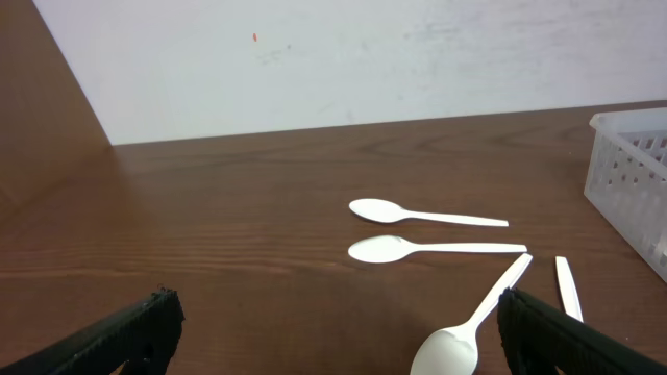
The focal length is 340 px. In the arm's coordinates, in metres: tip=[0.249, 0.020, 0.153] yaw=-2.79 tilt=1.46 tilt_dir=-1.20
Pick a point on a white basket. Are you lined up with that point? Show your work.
White basket: pixel (626, 181)
Where the gripper would land if lowered vertically: below the image
Offset right in the image ≈ 0.247 m
Offset up in the image ≈ 0.193 m
Image right, in the arm's axes = (cos(yaw), sin(yaw)) = (cos(-2.79), sin(-2.79)) = (-0.939, -0.344)
Image up, in the arm's axes = (-sin(yaw), cos(yaw)) = (0.344, -0.939)
Move = offset right × image right + offset up × image up = 0.247 × (-0.939, -0.344) + 0.193 × (0.344, -0.939) = (-0.166, -0.266) m
Target = tip + move = (0.249, 0.020) + (-0.166, -0.266) = (0.083, -0.246) m
Distance to move = √((-0.166)² + (-0.266)²) = 0.314 m
Lined up (within 0.02 m)? 0.314 ≥ 0.02, so no
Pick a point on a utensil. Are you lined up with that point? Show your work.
Utensil: pixel (448, 355)
Where the gripper would land if lowered vertically: below the image
Offset right in the image ≈ 0.062 m
Offset up in the image ≈ 0.077 m
Image right, in the arm's axes = (cos(yaw), sin(yaw)) = (cos(-2.79), sin(-2.79)) = (-0.939, -0.344)
Image up, in the arm's axes = (-sin(yaw), cos(yaw)) = (0.344, -0.939)
Move = offset right × image right + offset up × image up = 0.062 × (-0.939, -0.344) + 0.077 × (0.344, -0.939) = (-0.032, -0.094) m
Target = tip + move = (0.249, 0.020) + (-0.032, -0.094) = (0.217, -0.074) m
Distance to move = √((-0.032)² + (-0.094)²) = 0.099 m
Lined up (within 0.02 m)? 0.099 ≥ 0.02, so no
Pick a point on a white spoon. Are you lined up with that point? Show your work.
White spoon: pixel (376, 209)
Where the gripper would land if lowered vertically: below the image
Offset right in the image ≈ 0.027 m
Offset up in the image ≈ 0.249 m
Image right, in the arm's axes = (cos(yaw), sin(yaw)) = (cos(-2.79), sin(-2.79)) = (-0.939, -0.344)
Image up, in the arm's axes = (-sin(yaw), cos(yaw)) = (0.344, -0.939)
Move = offset right × image right + offset up × image up = 0.027 × (-0.939, -0.344) + 0.249 × (0.344, -0.939) = (0.060, -0.243) m
Target = tip + move = (0.249, 0.020) + (0.060, -0.243) = (0.309, -0.223) m
Distance to move = √(0.060² + (-0.243)²) = 0.250 m
Lined up (within 0.02 m)? 0.250 ≥ 0.02, so no
